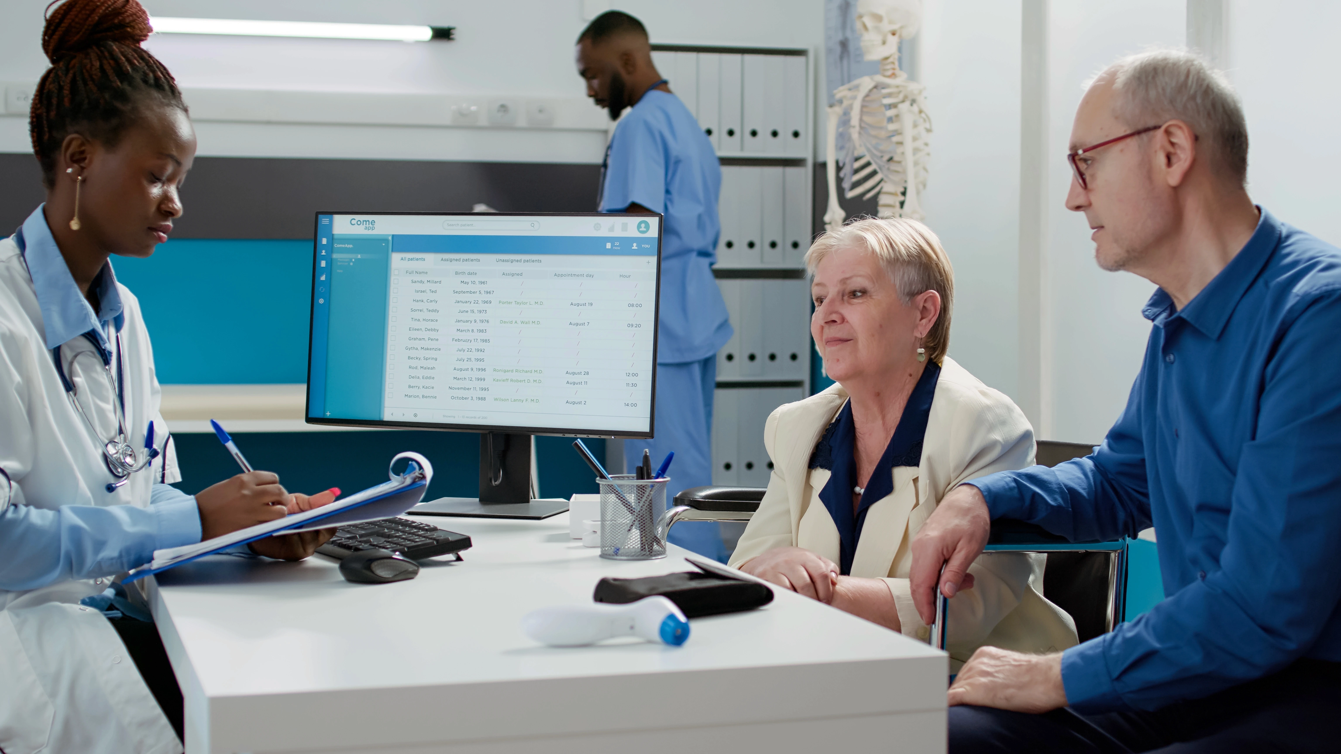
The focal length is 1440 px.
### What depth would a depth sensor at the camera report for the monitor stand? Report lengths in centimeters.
210 centimetres.

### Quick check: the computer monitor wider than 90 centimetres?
No.

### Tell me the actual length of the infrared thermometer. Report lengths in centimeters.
14 centimetres.

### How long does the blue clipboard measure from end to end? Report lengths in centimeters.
33 centimetres.

